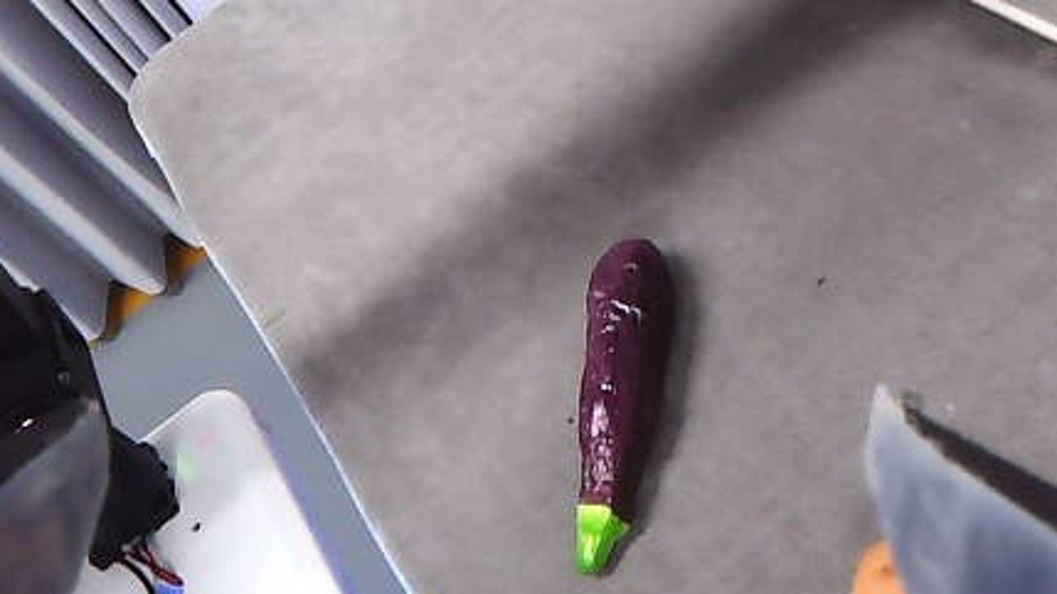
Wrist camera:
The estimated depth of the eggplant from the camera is 20.9 in.
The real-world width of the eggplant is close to 1.7 in.
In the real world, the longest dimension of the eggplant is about 6.3 in.
